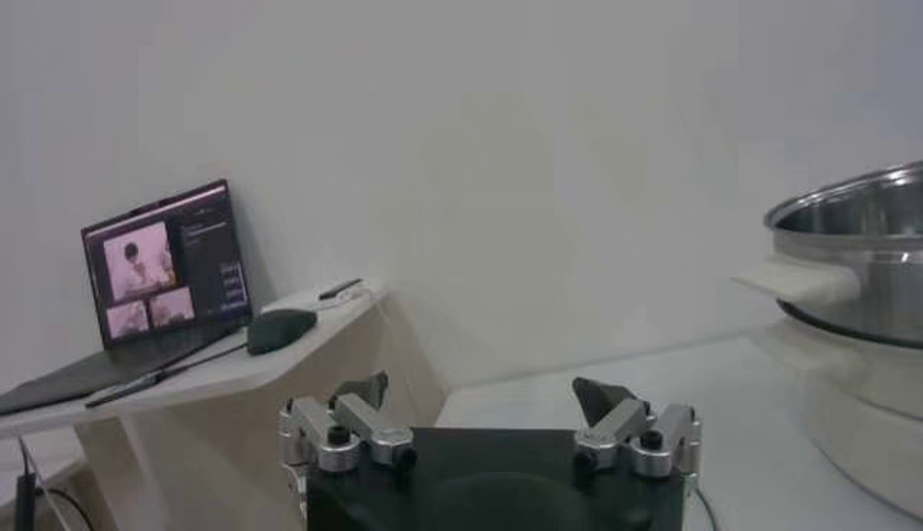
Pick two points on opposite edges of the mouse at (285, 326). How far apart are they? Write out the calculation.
Real size ≈ 8.6 cm
Opposite edges: (249, 338), (316, 316)
Size in the image = √((316 - 249)² + (338 - 316)²) = 71 px
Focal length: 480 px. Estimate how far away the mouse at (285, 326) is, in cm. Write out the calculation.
Distance = focal length × real size / size in the image = 480 × 8.6 / 71 = 58.1 cm
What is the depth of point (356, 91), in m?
0.771
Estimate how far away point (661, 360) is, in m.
0.703
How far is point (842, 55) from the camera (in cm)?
60.7
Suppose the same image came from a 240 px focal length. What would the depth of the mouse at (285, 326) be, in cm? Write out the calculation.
Distance = focal length × real size / size in the image = 240 × 8.6 / 71 = 29.1 cm
